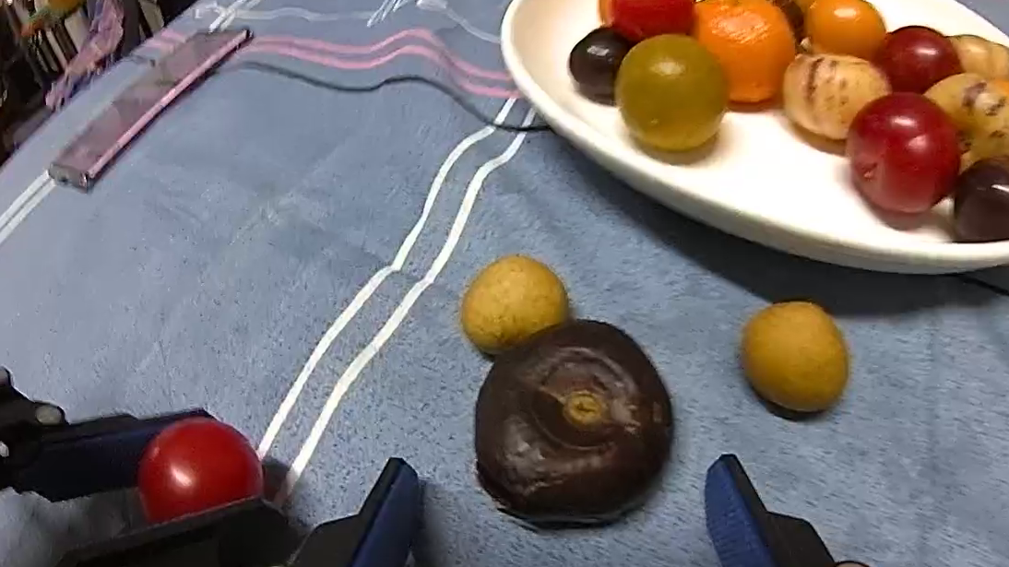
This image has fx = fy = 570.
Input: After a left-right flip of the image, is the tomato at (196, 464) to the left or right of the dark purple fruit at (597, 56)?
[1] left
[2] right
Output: [2]
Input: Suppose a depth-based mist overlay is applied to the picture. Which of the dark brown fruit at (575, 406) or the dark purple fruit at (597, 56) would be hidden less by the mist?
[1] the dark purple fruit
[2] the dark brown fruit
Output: [2]
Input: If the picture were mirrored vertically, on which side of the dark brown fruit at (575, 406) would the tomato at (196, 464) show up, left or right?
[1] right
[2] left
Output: [2]
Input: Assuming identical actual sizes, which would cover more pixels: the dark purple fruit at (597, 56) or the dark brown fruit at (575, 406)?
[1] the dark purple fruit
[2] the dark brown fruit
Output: [2]
